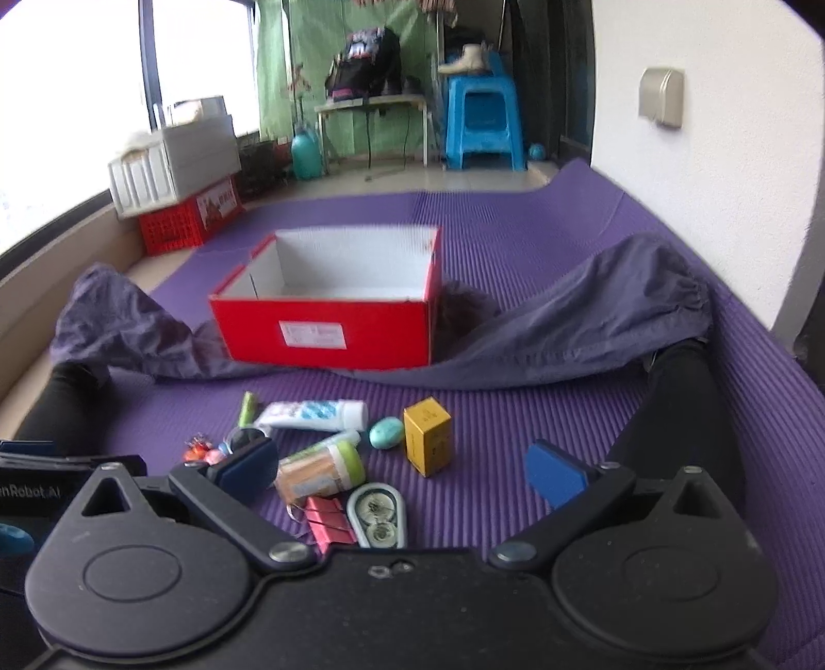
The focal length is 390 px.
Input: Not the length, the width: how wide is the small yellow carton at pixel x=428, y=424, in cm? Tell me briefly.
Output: Around 4.2 cm across.
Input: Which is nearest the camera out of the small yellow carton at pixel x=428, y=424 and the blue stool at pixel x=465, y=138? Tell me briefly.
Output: Going with the small yellow carton.
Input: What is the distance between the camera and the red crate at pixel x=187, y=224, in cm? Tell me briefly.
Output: Depth: 99.0 cm.
